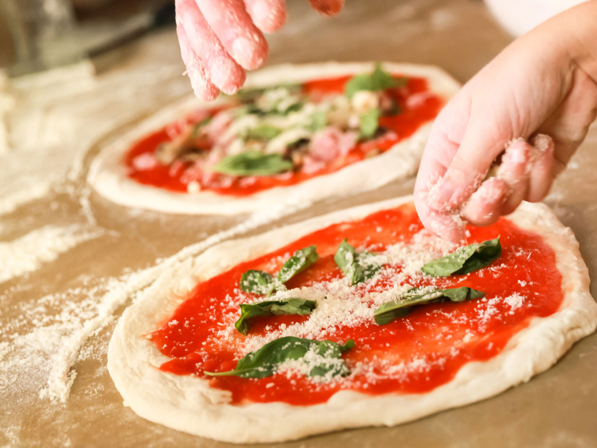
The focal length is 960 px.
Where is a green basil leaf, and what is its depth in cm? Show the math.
Location: (291, 353)
Endpoints: (206, 371), (353, 347)
Apparent span = √((353 − 206)² + (371 − 347)²) = 149 px
Physical span ≈ 8.3 cm
Depth = focal length × physical span / apparent span = 960 × 8.3 / 149 = 53.5 cm
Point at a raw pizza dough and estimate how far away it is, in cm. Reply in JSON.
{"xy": [343, 406], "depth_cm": 49.7}
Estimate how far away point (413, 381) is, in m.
0.51
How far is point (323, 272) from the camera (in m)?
0.61
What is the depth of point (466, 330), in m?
0.53
